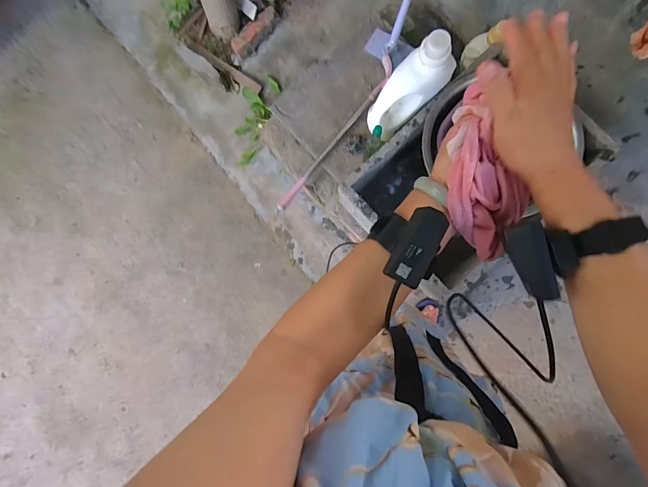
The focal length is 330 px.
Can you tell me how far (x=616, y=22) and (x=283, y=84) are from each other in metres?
1.09

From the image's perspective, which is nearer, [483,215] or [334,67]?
[483,215]

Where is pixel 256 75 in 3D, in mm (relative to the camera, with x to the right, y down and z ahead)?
(-293, -725, 1426)

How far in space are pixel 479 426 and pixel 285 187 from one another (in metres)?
1.23

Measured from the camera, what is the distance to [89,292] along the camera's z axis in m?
1.55

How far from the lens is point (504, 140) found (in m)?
0.31

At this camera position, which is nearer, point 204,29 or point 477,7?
point 477,7

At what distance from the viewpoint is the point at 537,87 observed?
30.4cm

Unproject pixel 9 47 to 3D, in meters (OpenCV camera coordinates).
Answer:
(-1.527, -0.949, 1.602)

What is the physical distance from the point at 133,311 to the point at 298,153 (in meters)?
1.06

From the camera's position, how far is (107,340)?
1534 millimetres

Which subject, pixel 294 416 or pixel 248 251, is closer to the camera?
pixel 294 416

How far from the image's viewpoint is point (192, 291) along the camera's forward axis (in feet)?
4.90

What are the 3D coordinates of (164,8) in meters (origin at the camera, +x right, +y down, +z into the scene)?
(-0.701, -1.034, 1.452)

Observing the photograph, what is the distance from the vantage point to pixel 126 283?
4.955 ft

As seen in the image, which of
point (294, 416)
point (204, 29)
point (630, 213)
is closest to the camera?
point (294, 416)

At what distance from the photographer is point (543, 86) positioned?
30.6cm

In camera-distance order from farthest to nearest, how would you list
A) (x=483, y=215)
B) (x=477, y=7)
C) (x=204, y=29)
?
1. (x=204, y=29)
2. (x=477, y=7)
3. (x=483, y=215)

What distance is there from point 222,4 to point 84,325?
1522 millimetres

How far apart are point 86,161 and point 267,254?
0.97 metres

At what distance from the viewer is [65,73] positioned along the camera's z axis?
1560mm

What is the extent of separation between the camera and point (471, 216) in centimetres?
32.2

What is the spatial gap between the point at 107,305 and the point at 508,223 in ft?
5.65
